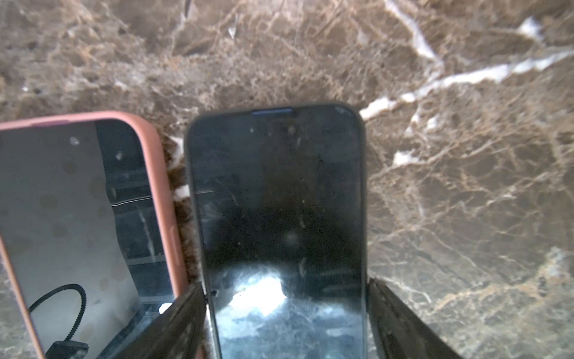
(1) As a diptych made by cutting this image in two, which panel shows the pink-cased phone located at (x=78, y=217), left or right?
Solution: left
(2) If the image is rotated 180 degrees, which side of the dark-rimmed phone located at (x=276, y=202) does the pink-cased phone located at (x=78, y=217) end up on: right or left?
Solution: right
